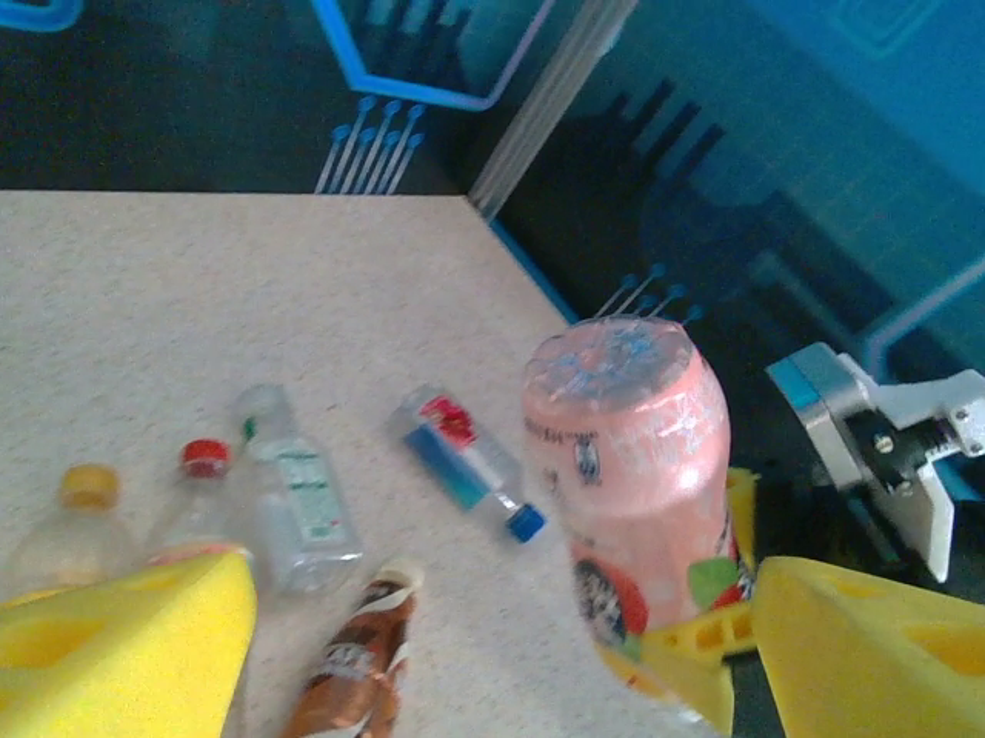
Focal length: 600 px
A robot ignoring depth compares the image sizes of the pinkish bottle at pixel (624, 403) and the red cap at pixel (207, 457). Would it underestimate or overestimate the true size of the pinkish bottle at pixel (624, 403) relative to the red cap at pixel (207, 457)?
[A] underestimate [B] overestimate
[B] overestimate
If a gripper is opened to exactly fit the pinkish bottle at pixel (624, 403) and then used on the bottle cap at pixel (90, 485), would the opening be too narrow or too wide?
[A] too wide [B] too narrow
[A] too wide
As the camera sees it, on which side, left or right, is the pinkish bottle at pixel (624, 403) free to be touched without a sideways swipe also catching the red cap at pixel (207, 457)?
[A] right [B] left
[A] right
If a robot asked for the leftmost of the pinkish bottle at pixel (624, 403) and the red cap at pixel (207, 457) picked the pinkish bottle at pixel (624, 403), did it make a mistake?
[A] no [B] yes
[B] yes
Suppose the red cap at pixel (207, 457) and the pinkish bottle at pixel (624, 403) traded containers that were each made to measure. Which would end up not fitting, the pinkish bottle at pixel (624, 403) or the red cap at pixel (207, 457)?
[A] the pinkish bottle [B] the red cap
[A] the pinkish bottle
